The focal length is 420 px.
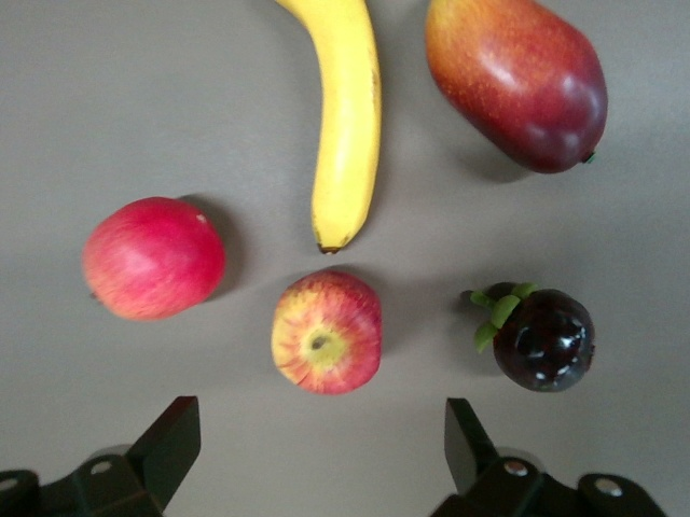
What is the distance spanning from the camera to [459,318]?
0.289 metres

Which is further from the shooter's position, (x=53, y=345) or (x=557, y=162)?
(x=53, y=345)

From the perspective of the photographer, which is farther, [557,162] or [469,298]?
[469,298]

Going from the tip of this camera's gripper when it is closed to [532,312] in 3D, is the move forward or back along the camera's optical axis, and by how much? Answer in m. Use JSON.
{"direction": "forward", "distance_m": 0.077}

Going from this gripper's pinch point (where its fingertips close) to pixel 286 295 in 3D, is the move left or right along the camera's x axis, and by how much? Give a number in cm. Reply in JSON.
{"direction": "left", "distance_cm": 2.7}

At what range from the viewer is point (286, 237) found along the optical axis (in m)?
0.290

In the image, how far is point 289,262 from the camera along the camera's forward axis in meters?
0.294

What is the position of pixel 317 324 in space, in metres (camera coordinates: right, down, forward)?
(-0.018, 0.035, 0.237)

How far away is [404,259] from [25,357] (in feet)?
1.006

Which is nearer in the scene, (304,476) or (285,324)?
(285,324)

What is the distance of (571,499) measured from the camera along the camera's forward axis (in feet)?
0.329

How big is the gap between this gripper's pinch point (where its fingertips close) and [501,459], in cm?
7.5

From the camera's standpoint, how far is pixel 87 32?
0.898 feet

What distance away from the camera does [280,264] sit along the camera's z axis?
0.966 ft

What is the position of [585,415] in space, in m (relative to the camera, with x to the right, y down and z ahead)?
(0.168, 0.108, 0.294)

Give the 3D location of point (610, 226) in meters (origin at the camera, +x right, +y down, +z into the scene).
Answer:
(0.169, -0.023, 0.267)

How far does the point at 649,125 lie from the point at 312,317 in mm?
236

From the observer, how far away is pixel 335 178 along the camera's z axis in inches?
9.60

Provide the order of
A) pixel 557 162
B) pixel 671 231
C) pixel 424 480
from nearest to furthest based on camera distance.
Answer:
pixel 557 162, pixel 671 231, pixel 424 480

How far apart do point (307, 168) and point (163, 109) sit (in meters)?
0.106

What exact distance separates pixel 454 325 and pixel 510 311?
0.051m

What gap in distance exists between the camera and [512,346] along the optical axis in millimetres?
242

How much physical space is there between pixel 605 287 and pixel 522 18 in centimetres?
17.6

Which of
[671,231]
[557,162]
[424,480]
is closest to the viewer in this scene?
[557,162]

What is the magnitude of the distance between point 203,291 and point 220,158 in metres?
0.093

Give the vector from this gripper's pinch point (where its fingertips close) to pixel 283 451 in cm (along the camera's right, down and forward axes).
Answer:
(-4.1, 8.5, 15.9)

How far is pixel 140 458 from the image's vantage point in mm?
114
